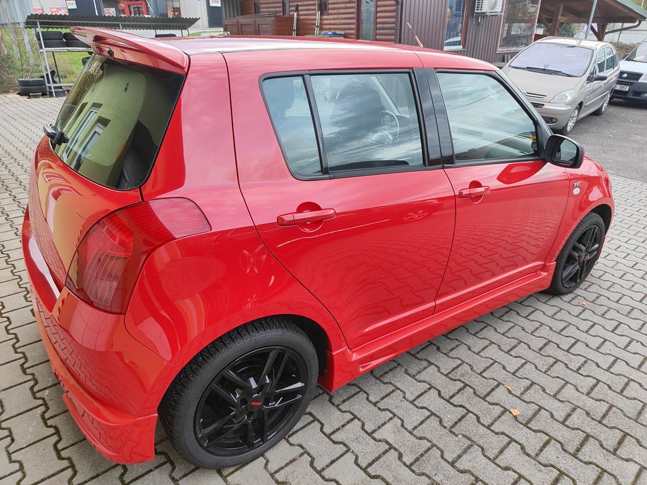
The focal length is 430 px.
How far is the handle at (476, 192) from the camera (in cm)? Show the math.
Opposite edges: (458, 194), (490, 190)
Real size ≈ 13.6 cm
Size in pixels = √((490 − 458)² + (194 − 190)²) = 32 px
Depth = focal length × real size / size in pixels = 430 × 13.6 / 32 = 182.8 cm
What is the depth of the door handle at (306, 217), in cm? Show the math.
Opposite edges: (277, 221), (335, 212)
Real size ≈ 18.8 cm
Size in pixels = √((335 − 277)² + (221 − 212)²) = 59 px
Depth = focal length × real size / size in pixels = 430 × 18.8 / 59 = 137.0 cm
